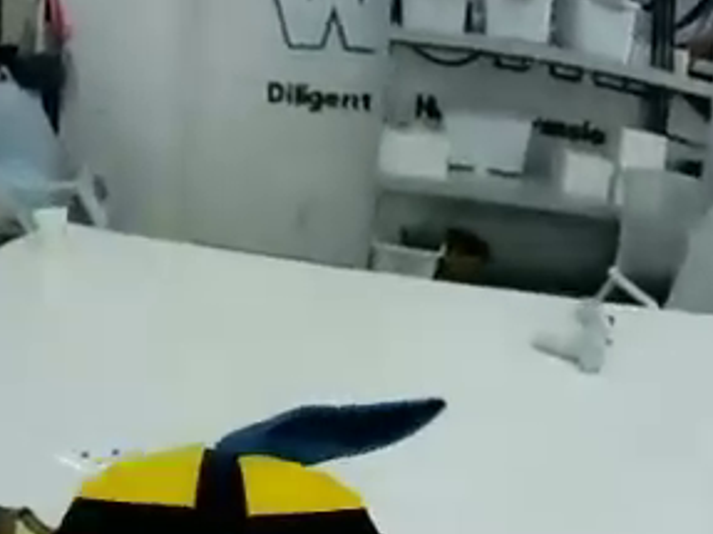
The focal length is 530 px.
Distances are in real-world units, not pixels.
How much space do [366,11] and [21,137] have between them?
5.498 feet

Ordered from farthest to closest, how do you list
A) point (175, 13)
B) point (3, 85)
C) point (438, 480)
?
point (175, 13), point (3, 85), point (438, 480)

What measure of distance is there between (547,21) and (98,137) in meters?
2.120

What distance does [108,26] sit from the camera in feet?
6.954

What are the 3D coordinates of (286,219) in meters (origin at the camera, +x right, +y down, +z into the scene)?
(-0.357, -0.243, 2.689)

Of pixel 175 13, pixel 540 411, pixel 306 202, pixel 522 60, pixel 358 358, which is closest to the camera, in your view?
pixel 540 411

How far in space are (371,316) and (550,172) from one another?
178.3 cm

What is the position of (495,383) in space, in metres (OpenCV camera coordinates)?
(0.200, 0.162, 0.709)

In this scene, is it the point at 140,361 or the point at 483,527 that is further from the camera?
the point at 140,361

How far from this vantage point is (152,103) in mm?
2263

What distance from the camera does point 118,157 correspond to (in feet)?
7.705

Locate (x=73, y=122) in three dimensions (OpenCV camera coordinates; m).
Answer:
(-1.400, -0.721, 2.287)

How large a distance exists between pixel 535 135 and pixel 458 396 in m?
2.047

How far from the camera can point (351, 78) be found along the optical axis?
2422 millimetres

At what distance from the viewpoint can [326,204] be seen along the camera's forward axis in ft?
8.702

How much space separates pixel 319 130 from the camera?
2521 mm

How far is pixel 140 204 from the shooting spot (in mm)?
2440

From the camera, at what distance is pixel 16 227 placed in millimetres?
1726

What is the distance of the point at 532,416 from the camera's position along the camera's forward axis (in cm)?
64.9

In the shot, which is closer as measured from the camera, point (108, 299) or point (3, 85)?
point (108, 299)

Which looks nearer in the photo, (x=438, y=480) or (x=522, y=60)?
(x=438, y=480)

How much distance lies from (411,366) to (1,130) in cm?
185.3

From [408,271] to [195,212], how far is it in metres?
1.202
